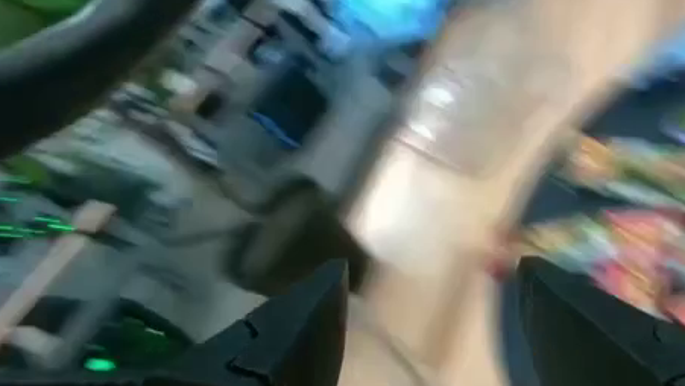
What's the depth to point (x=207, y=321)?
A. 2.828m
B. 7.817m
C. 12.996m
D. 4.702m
A. 2.828m
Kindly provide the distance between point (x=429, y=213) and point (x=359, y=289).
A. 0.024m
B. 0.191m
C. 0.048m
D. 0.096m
D. 0.096m
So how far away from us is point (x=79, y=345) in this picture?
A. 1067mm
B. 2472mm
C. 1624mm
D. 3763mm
B. 2472mm
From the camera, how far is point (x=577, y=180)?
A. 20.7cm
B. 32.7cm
B. 32.7cm
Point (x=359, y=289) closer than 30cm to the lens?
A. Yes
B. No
B. No
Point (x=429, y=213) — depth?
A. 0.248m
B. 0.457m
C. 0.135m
B. 0.457m
